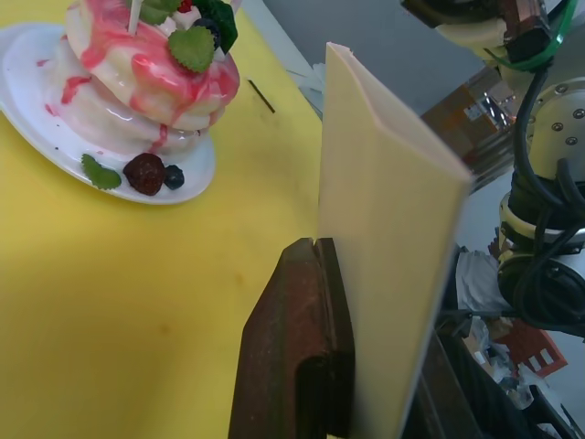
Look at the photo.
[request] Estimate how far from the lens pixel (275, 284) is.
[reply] 7.1 centimetres
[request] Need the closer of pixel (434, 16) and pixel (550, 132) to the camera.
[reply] Pixel (434, 16)
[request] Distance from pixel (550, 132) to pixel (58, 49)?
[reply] 26.6 centimetres
